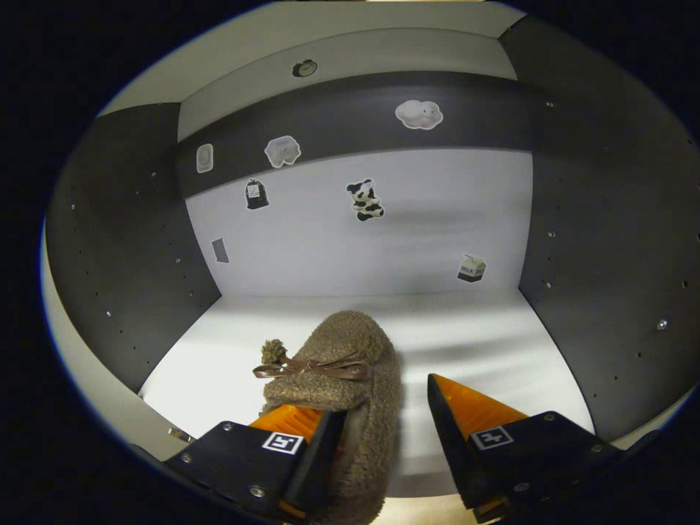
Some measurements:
the depth at pixel (x=352, y=423)? (in millimetres) Digits only.
95
the depth at pixel (x=344, y=326)? (in millimetres) Digits only.
167
the depth at pixel (x=381, y=161)? (in millimetres) Digits only.
232
the depth at pixel (x=480, y=126)? (in millimetres) Digits only.
182
the depth at pixel (x=456, y=115)? (in millimetres) Digits only.
182
the depth at pixel (x=195, y=284)? (in millimetres) Digits only.
331
Can you tell how far pixel (x=479, y=293) is from the camera? (in millimetres) Digits only.
283
